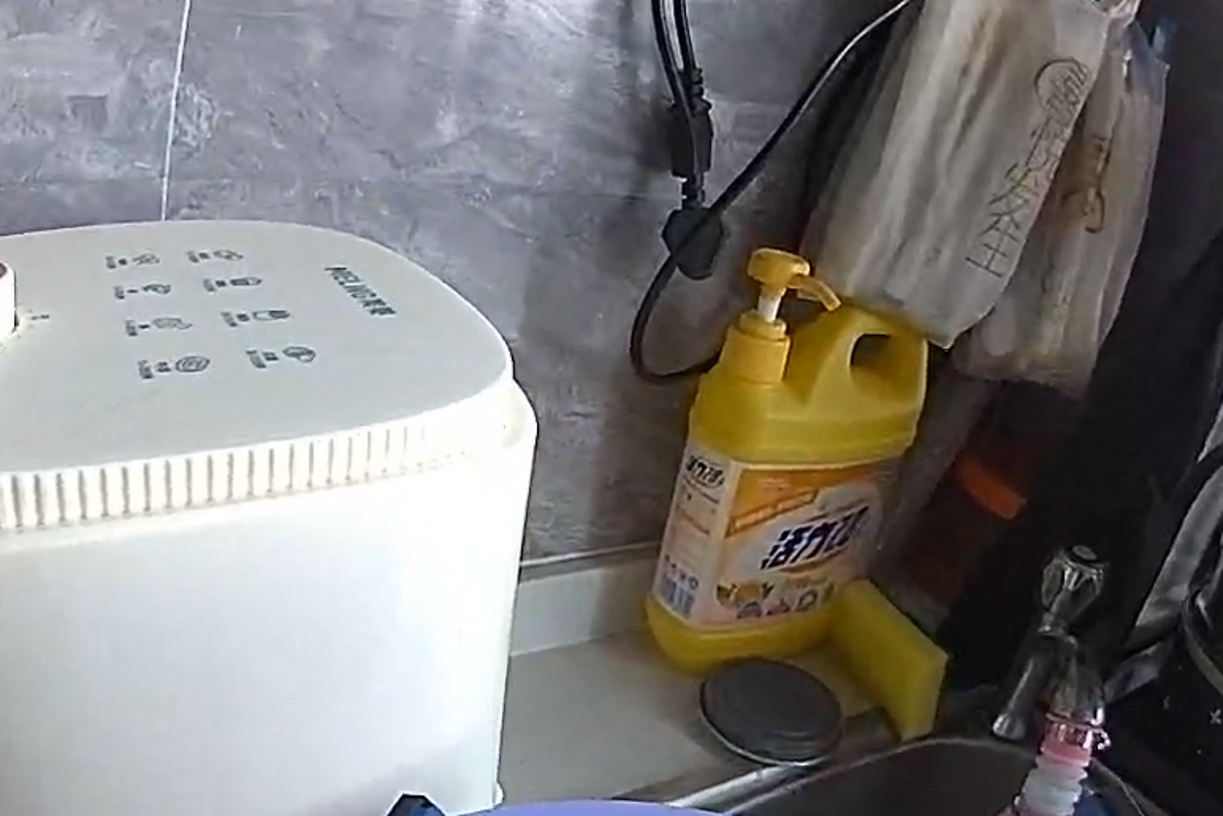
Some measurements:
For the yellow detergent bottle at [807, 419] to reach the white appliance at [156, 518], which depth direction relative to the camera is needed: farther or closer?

Closer.

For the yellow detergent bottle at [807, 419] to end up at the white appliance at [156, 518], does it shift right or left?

Left.

